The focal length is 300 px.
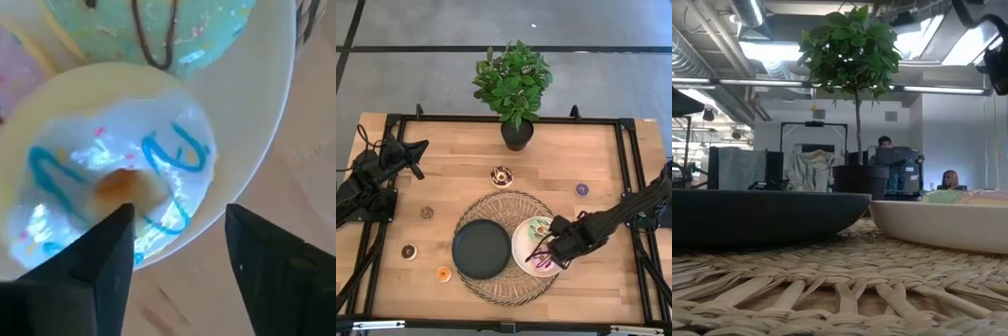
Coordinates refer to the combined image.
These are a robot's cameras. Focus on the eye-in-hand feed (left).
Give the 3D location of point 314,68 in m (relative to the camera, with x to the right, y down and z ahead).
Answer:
(0.069, -0.047, 0.144)

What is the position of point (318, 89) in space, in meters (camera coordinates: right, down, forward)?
(0.072, -0.037, 0.147)

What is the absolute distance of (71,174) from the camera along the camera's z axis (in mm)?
85

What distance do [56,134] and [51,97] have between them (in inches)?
0.46

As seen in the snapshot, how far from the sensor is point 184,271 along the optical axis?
0.547ft

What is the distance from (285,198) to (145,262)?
8.2cm

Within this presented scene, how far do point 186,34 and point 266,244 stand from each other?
6.9 cm

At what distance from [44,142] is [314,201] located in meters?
0.139

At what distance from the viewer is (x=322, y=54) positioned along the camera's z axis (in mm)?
143

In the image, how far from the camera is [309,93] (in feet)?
0.482

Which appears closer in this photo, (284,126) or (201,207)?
(201,207)

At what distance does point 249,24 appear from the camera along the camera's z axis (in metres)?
0.108

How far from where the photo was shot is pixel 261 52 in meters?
0.111

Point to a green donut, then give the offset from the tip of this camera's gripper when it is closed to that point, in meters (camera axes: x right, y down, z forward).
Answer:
(159, 23), offset (-0.010, -0.065, -0.012)

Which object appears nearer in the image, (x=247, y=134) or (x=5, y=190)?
(x=5, y=190)

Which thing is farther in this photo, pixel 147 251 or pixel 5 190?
pixel 147 251

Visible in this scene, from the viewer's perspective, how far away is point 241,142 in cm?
11.7

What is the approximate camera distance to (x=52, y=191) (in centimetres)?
8.5
